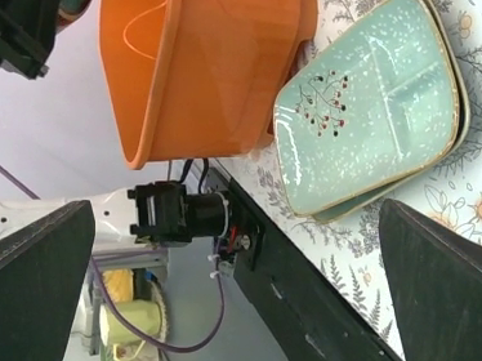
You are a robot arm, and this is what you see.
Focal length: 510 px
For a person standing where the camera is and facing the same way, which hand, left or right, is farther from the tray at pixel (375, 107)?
left
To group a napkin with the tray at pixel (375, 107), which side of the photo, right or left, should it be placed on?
right
